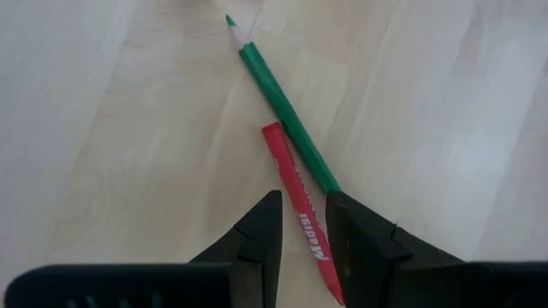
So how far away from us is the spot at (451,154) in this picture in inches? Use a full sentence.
The camera is separated from the spot at (451,154) by 5.7 inches.

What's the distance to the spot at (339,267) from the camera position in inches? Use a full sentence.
From the look of it, the spot at (339,267) is 3.2 inches from the camera.

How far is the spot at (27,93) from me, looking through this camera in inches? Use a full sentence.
From the look of it, the spot at (27,93) is 4.5 inches from the camera.

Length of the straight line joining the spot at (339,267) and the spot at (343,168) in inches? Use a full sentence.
As the crow flies, the spot at (339,267) to the spot at (343,168) is 2.4 inches.

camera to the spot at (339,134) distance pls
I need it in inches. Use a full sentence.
From the look of it, the spot at (339,134) is 5.3 inches from the camera.

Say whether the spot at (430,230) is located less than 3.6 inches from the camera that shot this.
nope

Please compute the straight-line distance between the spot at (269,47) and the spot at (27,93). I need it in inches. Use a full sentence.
The straight-line distance between the spot at (269,47) and the spot at (27,93) is 3.9 inches.

